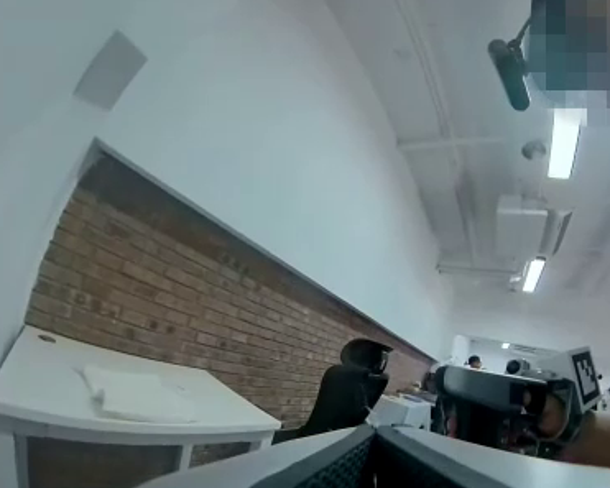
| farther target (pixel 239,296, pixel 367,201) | Pixel 367,201. |
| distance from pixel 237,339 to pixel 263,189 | 0.8 meters. |
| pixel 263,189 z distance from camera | 1.3 meters. |
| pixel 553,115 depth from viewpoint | 1.2 meters. |
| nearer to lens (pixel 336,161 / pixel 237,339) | Pixel 237,339. |
